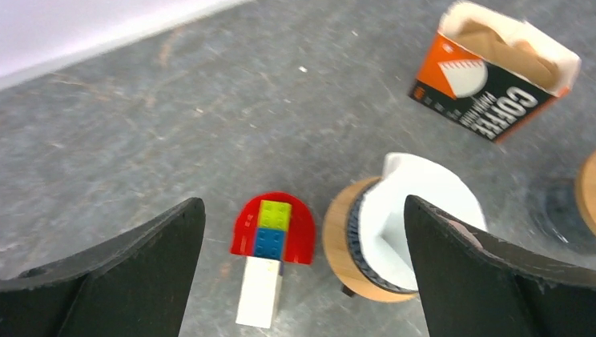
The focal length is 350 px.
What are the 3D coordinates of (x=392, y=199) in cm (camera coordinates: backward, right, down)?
(-25.6, 7.0, 2.3)

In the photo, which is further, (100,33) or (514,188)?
(100,33)

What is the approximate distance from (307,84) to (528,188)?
0.323 metres

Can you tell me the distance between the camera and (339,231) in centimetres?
33.2

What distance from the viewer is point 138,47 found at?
0.522m

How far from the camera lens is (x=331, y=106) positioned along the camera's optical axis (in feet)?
1.572

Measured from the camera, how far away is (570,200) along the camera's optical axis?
399 mm

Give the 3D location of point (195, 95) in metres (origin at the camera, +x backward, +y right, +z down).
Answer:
(-0.494, -0.146, -0.104)

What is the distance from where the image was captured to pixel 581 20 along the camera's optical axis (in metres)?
0.500

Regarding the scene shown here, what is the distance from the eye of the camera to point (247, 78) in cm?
49.8

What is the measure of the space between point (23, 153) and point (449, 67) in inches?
22.24

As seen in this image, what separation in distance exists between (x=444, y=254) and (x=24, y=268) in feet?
1.699

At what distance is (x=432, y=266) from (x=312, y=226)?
300 millimetres

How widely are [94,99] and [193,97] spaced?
0.145 m

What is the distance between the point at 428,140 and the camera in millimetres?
459

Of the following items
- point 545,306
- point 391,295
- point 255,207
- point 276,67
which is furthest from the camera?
point 276,67

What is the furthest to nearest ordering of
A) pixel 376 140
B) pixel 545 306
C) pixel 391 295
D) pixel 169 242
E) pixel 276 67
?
pixel 276 67 > pixel 376 140 > pixel 391 295 > pixel 169 242 > pixel 545 306

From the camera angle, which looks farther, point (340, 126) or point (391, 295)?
point (340, 126)

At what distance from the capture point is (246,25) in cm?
52.4

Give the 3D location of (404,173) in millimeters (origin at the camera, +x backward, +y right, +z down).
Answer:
(-259, 81, 4)

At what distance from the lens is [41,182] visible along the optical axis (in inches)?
18.44

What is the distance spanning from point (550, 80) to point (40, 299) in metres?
0.459
